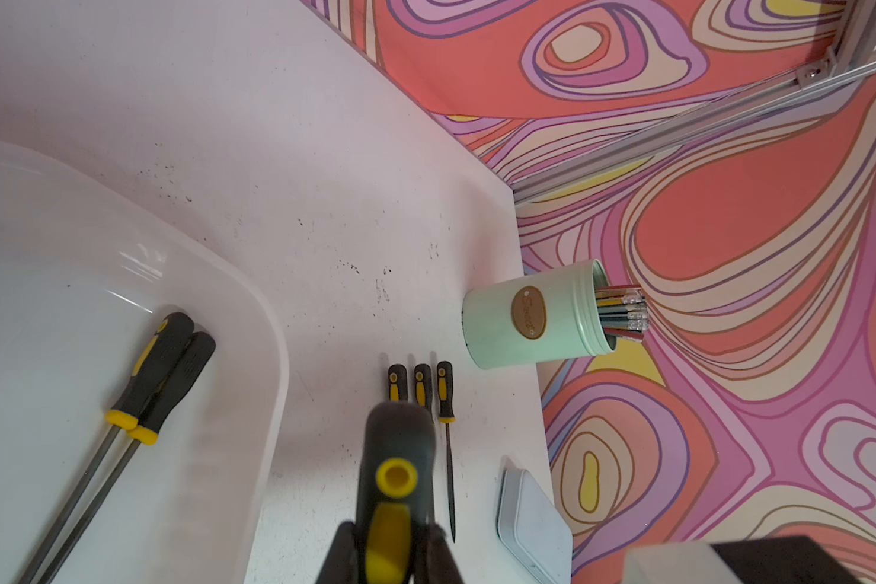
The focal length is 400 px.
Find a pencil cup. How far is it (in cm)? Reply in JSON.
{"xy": [531, 321], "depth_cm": 45.7}
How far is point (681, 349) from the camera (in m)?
0.619
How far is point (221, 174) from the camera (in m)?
0.278
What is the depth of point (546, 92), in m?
0.567
